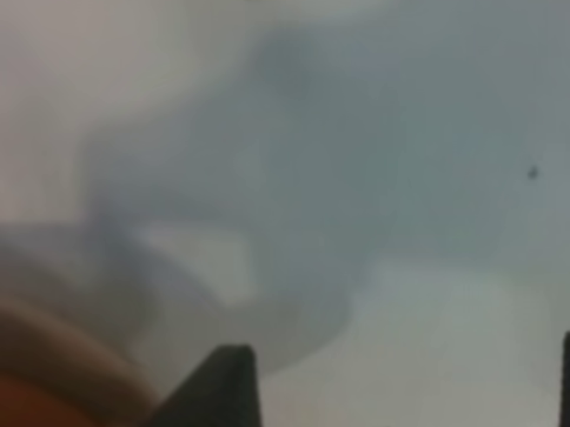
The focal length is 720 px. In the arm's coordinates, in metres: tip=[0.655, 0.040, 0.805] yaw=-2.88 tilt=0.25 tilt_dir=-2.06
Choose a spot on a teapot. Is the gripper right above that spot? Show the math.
Teapot: at (47, 407)
Going straight down, the gripper lands at: (348, 276)
Error right in the picture ≈ -0.065 m
Error up in the picture ≈ -0.025 m
Picture right, in the arm's axes = (cos(yaw), sin(yaw)) = (cos(-2.88), sin(-2.88)) = (-0.966, -0.259)
Picture up, in the arm's axes = (-sin(yaw), cos(yaw)) = (0.259, -0.966)
Move = error right * picture right + error up * picture up = -0.065 * (-0.966, -0.259) + (-0.025) * (0.259, -0.966) = (0.056, 0.041) m
Goal = tip + move = (0.655, 0.040) + (0.056, 0.041) = (0.711, 0.081) m
Length of the move = sqrt(0.056^2 + 0.041^2) = 0.069 m
Lined up (within 0.02 m)? 0.069 >= 0.02, so no
